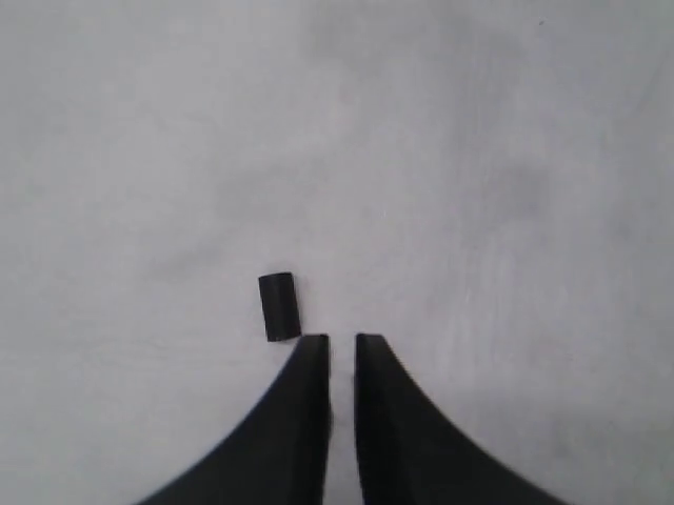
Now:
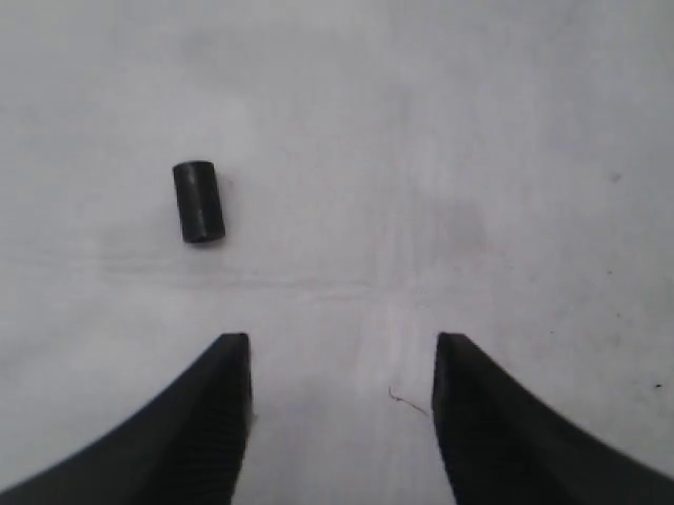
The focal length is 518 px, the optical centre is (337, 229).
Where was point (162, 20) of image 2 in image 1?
[250, 144]
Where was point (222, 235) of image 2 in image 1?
[299, 333]
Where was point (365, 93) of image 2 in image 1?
[427, 195]
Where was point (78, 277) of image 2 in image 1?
[184, 369]
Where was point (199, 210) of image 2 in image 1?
[279, 316]
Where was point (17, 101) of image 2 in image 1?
[137, 222]
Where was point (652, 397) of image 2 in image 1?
out of view
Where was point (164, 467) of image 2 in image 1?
on the gripper
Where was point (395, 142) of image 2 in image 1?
[455, 240]
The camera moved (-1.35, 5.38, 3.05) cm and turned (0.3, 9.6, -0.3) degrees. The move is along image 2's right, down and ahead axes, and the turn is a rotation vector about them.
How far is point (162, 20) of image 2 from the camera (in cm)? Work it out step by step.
In image 1: (250, 144)
Lens distortion: small
With the camera's turn undone = (250, 144) rotated by (-0.3, -9.6, 0.3) degrees = (158, 142)
Shift in y = 142 - 20 = 122 px
Pixels from centre = 142 - 229 = -87 px
Depth = (focal length * move down - pixels from centre * move ahead) / shift = (518 * 5.38 - (-87) * 3.05) / 122 = (2786.84 - (-265.35)) / 122 = 3052.19 / 122 = 25.0 cm
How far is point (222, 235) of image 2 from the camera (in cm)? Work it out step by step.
In image 1: (299, 333)
Lens distortion: small
With the camera's turn undone = (299, 333) rotated by (-0.3, -9.6, 0.3) degrees = (209, 338)
Shift in y = 338 - 235 = 103 px
Pixels from centre = 338 - 229 = 109 px
Depth = (focal length * move down - pixels from centre * move ahead) / shift = (518 * 5.38 - 109 * 3.05) / 103 = (2786.84 - 332.45) / 103 = 2454.39 / 103 = 23.8 cm
